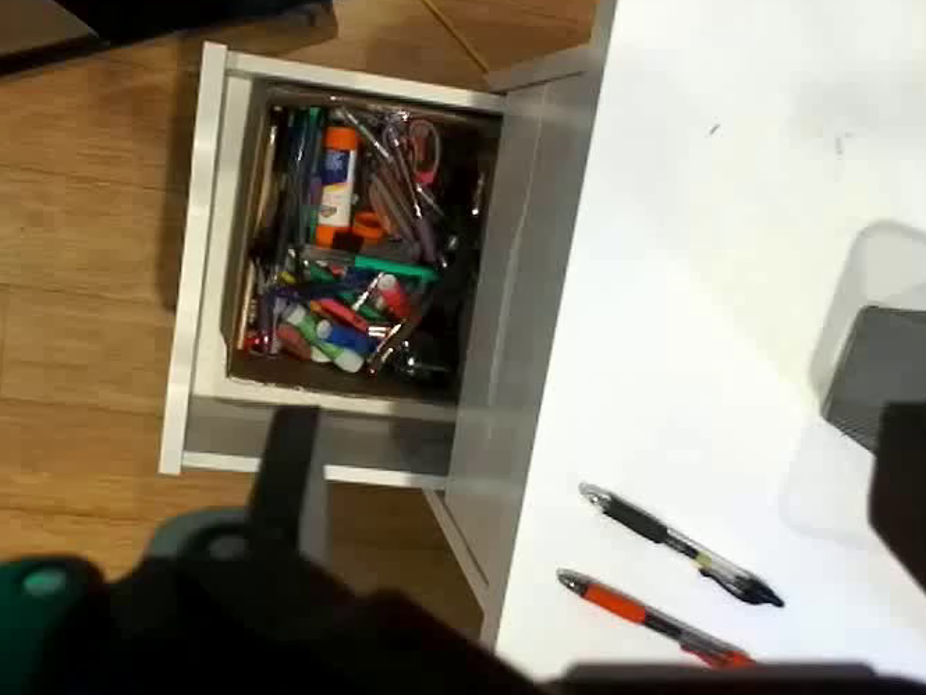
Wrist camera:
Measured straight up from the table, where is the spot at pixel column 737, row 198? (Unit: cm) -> 0.0 cm
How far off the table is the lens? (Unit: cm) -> 50.7 cm
